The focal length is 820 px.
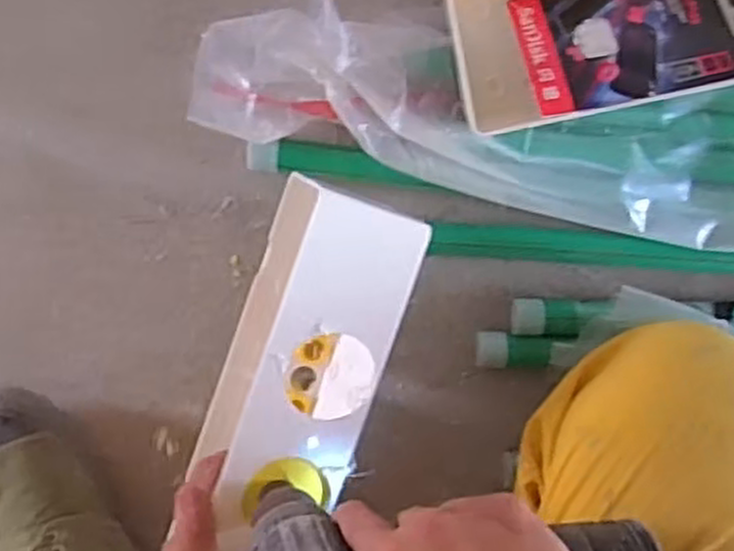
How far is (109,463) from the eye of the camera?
2.034ft

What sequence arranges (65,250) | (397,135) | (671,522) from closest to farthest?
(671,522) → (397,135) → (65,250)

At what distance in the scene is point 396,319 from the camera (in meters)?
0.50

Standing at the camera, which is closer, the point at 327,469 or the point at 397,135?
the point at 327,469

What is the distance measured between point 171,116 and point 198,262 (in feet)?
0.36

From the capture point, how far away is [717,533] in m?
0.43

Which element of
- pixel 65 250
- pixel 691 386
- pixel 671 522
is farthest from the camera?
pixel 65 250

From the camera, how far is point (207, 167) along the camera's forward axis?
606 mm

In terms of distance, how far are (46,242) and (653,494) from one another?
454 mm

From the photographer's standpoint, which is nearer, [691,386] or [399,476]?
[691,386]

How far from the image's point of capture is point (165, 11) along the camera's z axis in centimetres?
59.2

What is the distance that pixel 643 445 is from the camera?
1.574ft

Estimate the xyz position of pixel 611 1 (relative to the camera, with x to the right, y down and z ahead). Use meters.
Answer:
(0.163, -0.183, 0.534)

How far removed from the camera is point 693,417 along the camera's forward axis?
47.9 centimetres

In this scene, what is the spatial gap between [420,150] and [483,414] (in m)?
0.21

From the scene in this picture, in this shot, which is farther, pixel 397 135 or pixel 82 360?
pixel 82 360

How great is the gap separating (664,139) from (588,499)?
26.4 cm

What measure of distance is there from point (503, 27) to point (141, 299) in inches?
13.00

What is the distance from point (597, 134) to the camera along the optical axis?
0.59 metres

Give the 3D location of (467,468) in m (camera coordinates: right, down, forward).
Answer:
(0.079, 0.151, 0.643)

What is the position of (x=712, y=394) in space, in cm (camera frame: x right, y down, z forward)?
(20.7, 7.1, 48.6)

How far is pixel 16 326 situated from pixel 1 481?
0.371 ft

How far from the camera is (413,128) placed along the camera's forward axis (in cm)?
56.6
